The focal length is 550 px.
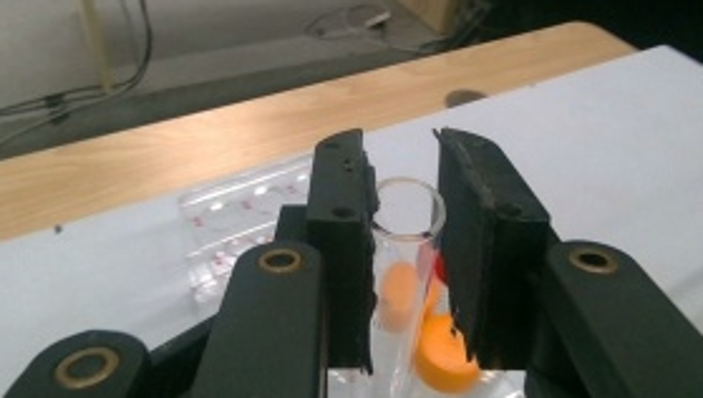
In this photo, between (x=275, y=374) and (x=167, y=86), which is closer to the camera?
(x=275, y=374)

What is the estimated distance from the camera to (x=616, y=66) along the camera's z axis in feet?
1.746

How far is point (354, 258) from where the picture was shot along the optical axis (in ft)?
0.264

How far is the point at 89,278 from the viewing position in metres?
0.305

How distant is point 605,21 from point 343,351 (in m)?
1.350

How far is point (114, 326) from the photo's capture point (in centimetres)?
28.5

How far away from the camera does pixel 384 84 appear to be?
51.0 centimetres

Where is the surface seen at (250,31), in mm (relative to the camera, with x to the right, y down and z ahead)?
(-354, -589, 1886)

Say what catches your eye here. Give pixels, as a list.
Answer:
- upright glass tube (404,233)

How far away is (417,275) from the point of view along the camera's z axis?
0.331 ft

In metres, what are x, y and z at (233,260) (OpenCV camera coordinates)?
(-0.051, 0.026, 0.237)

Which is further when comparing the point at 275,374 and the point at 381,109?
the point at 381,109

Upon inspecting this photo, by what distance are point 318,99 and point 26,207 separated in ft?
0.794

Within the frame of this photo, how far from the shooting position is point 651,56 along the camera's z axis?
553 millimetres

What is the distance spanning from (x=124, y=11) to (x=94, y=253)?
5.767 ft

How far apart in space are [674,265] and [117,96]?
1523 mm

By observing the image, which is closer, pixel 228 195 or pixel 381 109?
pixel 228 195

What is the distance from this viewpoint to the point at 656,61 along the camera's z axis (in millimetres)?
548
